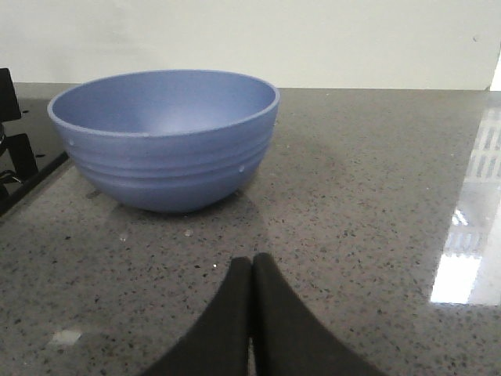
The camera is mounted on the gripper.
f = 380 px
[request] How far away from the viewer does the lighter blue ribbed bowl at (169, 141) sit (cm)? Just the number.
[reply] 19.8
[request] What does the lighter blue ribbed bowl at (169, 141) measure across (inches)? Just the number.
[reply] 4.7
